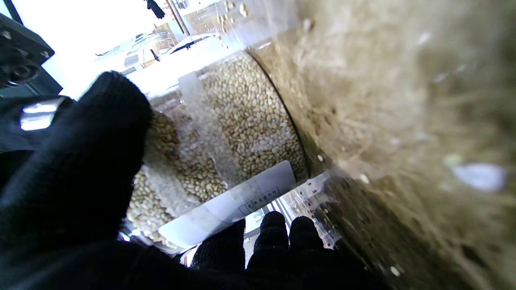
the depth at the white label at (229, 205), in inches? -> 3.6 inches.
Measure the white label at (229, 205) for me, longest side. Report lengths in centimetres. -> 5.8 centimetres.
